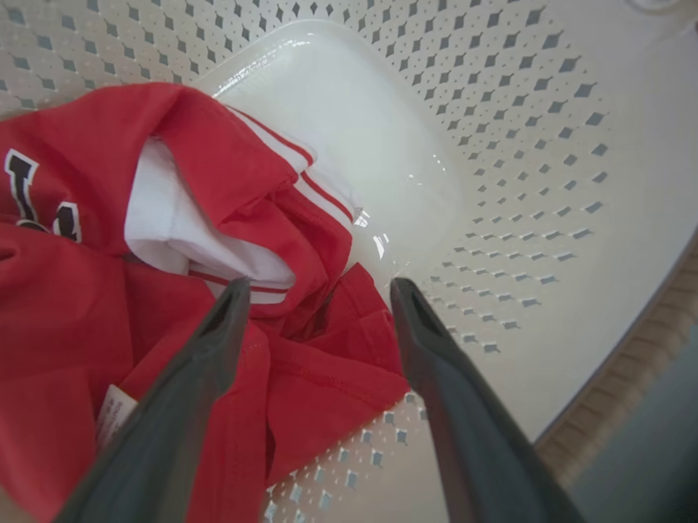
**Question:** Find the distance between the spot at (71, 327) and the camera.
**Answer:** 13.0 cm.

**Question:** Please estimate how far the spot at (71, 327) lies from the spot at pixel (413, 142).
**Answer:** 21.7 cm.

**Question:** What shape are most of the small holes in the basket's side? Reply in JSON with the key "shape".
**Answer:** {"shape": "diamond"}

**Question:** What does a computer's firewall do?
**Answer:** Filters network traffic to block unwanted connections

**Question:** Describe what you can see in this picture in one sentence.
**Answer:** My two dark gripper fingers are reaching into a pale plastic basket with small holes in its sides, where red fabric with white parts lies in a crumpled heap.

**Question:** Which has more distance from the camera: the spot at pixel (390, 111) or the spot at pixel (474, 109)?
**Answer:** The spot at pixel (390, 111).

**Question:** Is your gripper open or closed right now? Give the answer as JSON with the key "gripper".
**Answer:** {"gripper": "open"}

**Question:** How much distance separates the camera from the spot at pixel (195, 22)?
**Answer:** 20.0 cm.

